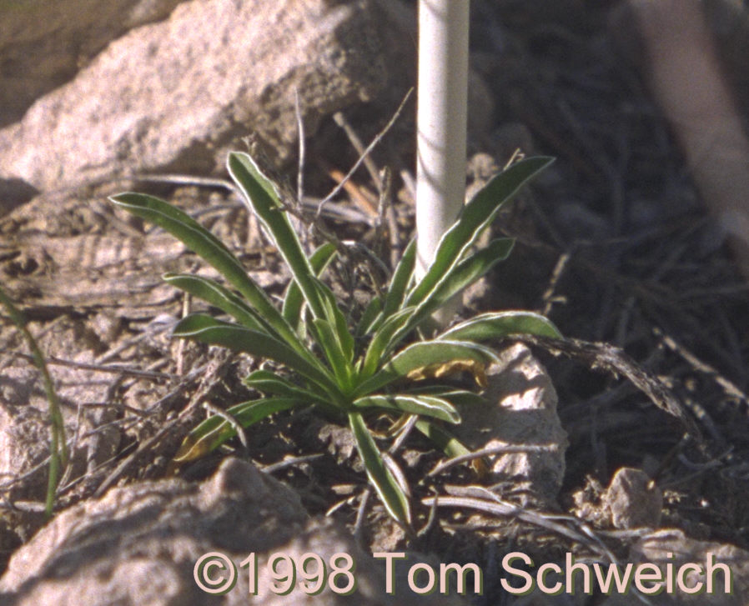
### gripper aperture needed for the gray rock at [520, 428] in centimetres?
around 2.6 cm

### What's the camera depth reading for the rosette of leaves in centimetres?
around 29.7 cm

